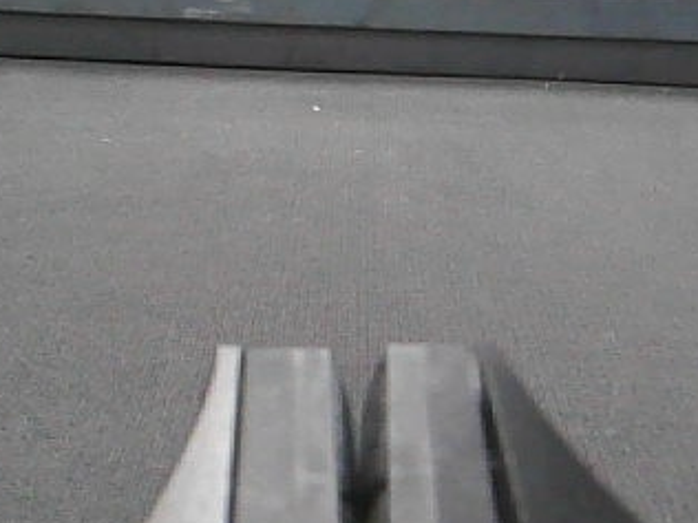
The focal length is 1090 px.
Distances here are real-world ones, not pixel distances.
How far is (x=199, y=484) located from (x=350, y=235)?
0.50 meters

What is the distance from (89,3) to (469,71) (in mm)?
319

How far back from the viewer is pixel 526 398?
0.11 metres

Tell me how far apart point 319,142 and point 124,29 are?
0.26 metres

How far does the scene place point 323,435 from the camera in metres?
0.10

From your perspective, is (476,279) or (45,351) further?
(476,279)

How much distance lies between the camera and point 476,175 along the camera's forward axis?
0.68 meters

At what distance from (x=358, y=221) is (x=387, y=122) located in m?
0.19

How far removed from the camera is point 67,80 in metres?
0.85

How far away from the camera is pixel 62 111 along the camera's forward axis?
0.78 meters

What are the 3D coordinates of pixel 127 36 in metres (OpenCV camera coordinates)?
(-0.186, -0.188, 0.900)

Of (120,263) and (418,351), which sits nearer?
(418,351)

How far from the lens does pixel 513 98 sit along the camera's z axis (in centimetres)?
84.1

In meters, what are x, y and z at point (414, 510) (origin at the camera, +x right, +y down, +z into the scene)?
(0.005, 0.019, 0.088)

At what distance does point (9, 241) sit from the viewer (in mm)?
570

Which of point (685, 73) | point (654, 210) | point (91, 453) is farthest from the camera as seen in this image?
point (685, 73)

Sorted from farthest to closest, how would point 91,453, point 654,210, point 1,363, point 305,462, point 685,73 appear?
1. point 685,73
2. point 654,210
3. point 1,363
4. point 91,453
5. point 305,462

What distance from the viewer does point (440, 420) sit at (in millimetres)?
98

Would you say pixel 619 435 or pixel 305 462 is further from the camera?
pixel 619 435

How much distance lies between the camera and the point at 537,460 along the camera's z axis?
94mm

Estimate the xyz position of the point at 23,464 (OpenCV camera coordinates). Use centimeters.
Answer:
(-11.3, 7.0, 39.5)

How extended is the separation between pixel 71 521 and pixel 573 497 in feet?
1.00
